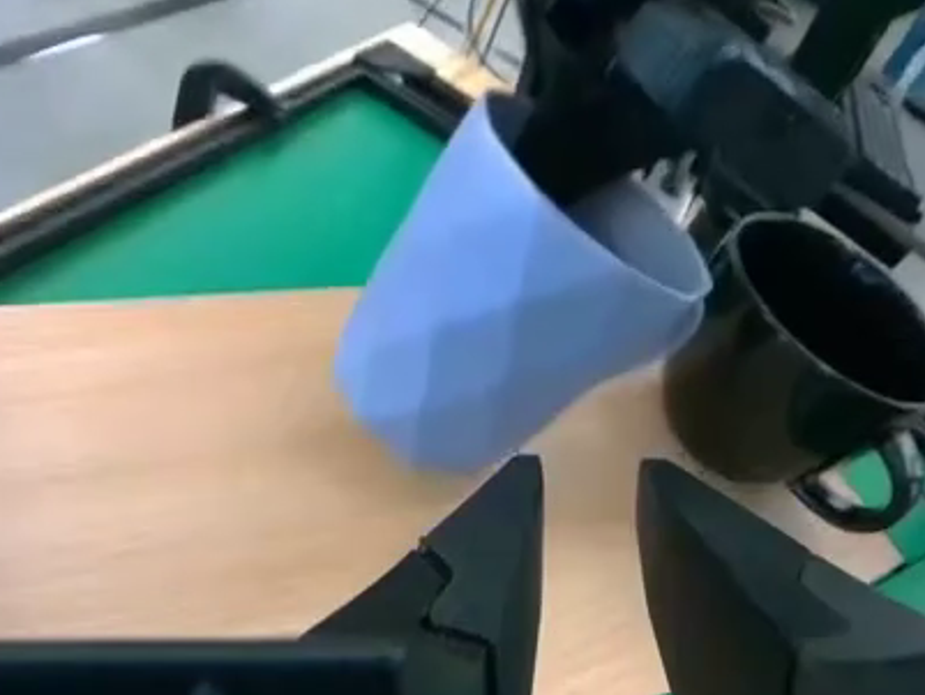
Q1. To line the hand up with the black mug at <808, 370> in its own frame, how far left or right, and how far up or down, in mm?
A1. right by 96 mm; down by 45 mm

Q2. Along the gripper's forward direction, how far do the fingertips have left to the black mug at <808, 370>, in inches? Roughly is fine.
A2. 7 in

